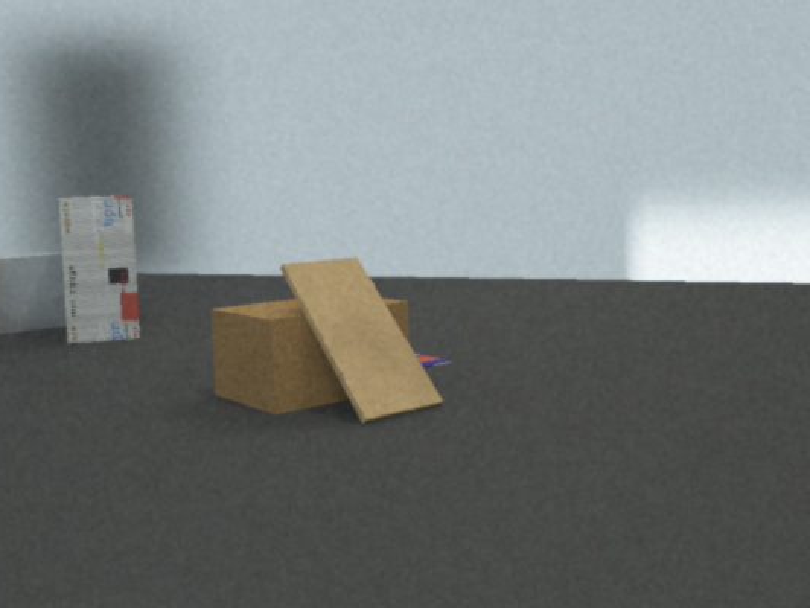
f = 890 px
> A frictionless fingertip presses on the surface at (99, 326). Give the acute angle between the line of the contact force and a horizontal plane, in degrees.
0
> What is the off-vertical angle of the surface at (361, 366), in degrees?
43
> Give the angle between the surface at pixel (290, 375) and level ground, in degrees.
90
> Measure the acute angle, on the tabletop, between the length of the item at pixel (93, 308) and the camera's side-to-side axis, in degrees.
71
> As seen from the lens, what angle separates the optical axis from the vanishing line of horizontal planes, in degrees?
7
